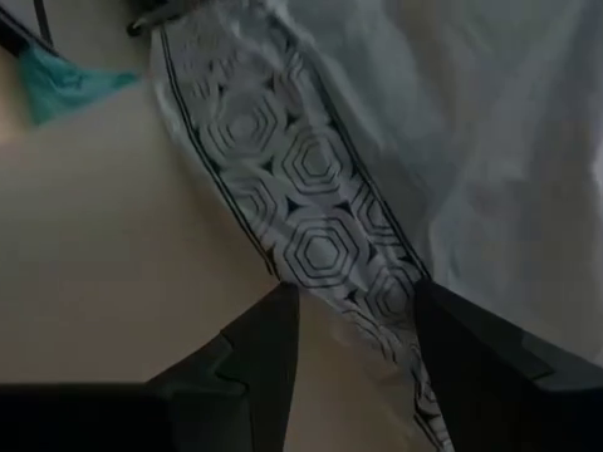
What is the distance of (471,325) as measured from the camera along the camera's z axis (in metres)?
0.076

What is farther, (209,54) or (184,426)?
(209,54)

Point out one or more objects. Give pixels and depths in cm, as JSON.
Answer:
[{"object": "hexagon-printed hem", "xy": [320, 239], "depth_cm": 10.9}]

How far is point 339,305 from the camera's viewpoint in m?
0.109

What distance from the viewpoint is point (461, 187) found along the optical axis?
11.3cm

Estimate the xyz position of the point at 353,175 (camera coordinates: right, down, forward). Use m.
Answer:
(0.014, -0.014, 0.110)

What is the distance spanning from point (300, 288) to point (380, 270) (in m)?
0.022

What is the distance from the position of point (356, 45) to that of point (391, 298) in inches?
2.85

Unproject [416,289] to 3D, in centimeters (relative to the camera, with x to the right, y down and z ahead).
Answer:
(3.0, 1.6, 10.3)

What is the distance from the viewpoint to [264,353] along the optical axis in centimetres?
6.9

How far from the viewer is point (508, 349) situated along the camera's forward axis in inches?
2.61

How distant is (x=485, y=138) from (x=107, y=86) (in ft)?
1.337

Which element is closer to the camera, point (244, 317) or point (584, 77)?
point (244, 317)

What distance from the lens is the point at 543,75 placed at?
115mm

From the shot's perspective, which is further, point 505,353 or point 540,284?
point 540,284

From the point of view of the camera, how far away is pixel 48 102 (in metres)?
0.342

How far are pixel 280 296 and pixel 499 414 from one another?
0.162 ft

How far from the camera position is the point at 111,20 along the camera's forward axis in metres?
2.783
